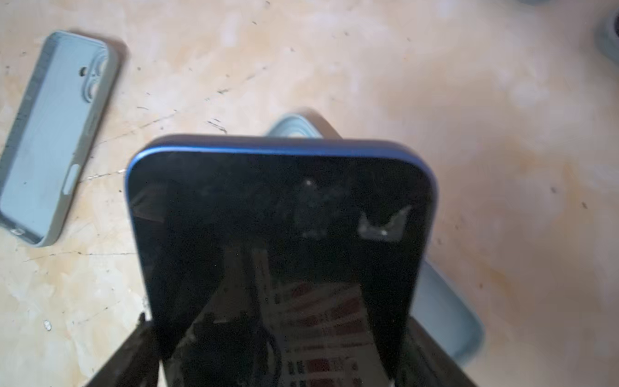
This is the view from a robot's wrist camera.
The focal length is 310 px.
<question>How much further away from here is the point at (x=145, y=84) than the point at (x=427, y=233) (cm)? Roughly is fine.</question>
<answer>14 cm</answer>
<question>Looking at this photo, what's the depth of the point at (x=465, y=238) (cm)? Roughly is fine.</question>
<answer>17 cm</answer>
<question>What is the distance between the camera and the point at (x=610, y=198) (cm)? Roughly is fine.</question>
<answer>16 cm</answer>
<question>What's the distance from my viewpoint to the point at (x=172, y=37) (cm)? Roughly is fine.</question>
<answer>21 cm</answer>
<question>Does the camera see the point at (x=269, y=156) at a greater distance than the point at (x=467, y=296)? (yes/no)</question>
<answer>No</answer>
<question>dist the point at (x=465, y=238) to the point at (x=145, y=84) (cm)? Roughly is fine.</question>
<answer>23 cm</answer>
